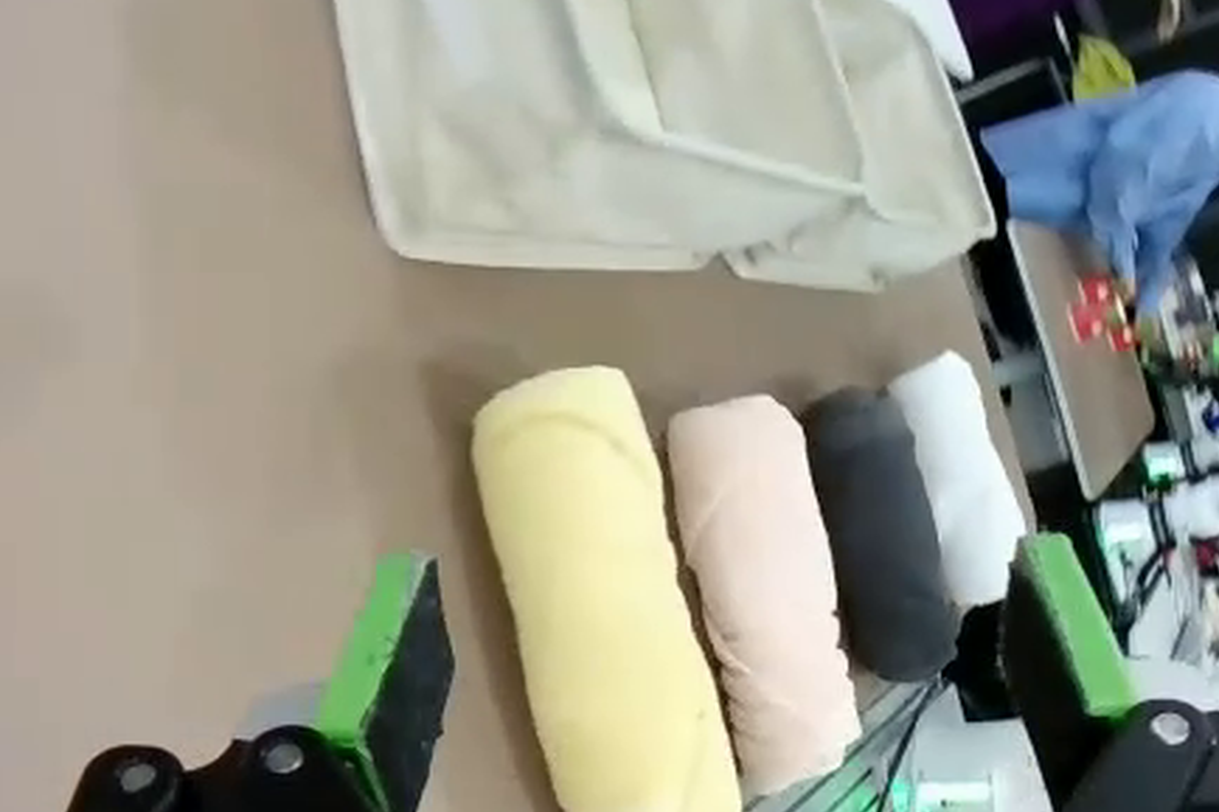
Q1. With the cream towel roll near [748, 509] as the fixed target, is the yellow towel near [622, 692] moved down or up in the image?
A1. up

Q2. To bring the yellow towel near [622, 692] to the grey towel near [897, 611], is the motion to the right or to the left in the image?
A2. right

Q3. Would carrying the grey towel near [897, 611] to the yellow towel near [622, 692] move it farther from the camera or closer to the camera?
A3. closer

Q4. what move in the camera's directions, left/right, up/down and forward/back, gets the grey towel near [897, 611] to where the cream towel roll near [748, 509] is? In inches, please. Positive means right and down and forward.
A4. [-4.2, -3.9, -4.9]

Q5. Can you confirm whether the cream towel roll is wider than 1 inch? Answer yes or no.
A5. yes

